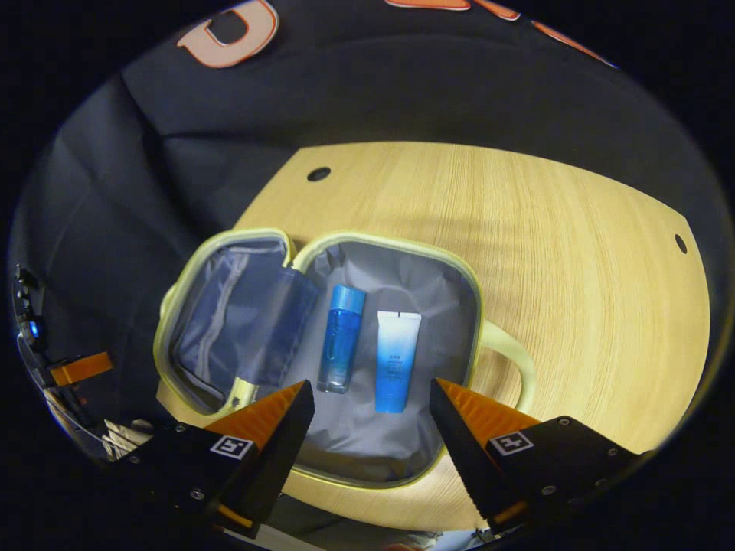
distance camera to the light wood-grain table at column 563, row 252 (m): 0.274
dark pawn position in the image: Not found
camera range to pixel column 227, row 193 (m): 0.575
